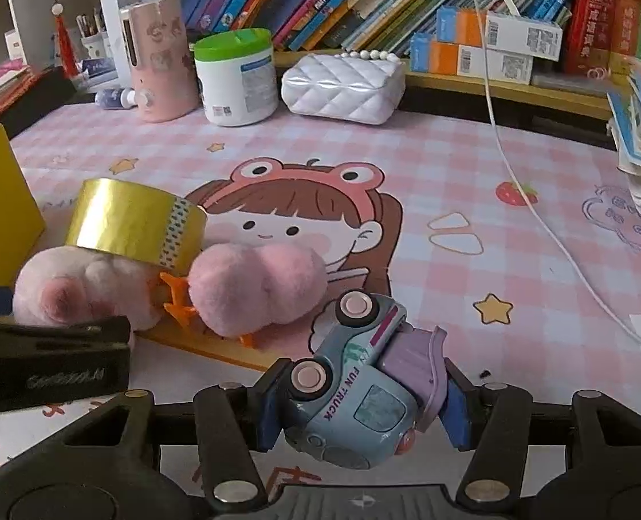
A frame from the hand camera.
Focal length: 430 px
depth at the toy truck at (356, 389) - 11.1 cm
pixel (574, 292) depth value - 25.0 cm
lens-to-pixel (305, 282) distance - 22.5 cm
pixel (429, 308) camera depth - 25.4 cm
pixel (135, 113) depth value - 55.2 cm
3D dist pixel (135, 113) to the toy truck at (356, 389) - 57.7 cm
